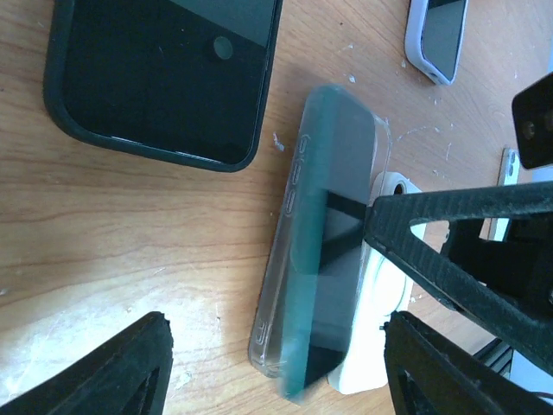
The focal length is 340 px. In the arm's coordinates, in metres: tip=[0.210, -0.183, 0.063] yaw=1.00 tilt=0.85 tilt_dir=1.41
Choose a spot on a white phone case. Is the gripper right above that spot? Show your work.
White phone case: at (417, 16)
Spot straight below the gripper: (176, 283)
Gap right in the picture ≈ 0.181 m
Gap up in the picture ≈ 0.148 m
Picture right, in the arm's axes = (cos(yaw), sin(yaw)) = (cos(1.00), sin(1.00)) = (0.540, 0.841)
Picture up, in the arm's axes = (-sin(yaw), cos(yaw)) = (-0.841, 0.540)
Move = gap right × picture right + gap up × picture up = 0.181 × (0.540, 0.841) + 0.148 × (-0.841, 0.540) = (-0.027, 0.232) m
New position = tip + move = (0.210, -0.183) + (-0.027, 0.232) = (0.183, 0.049) m
Distance to move = √((-0.027)² + 0.232²) = 0.234 m
Lined up (within 0.02 m)? 0.234 ≥ 0.02, so no
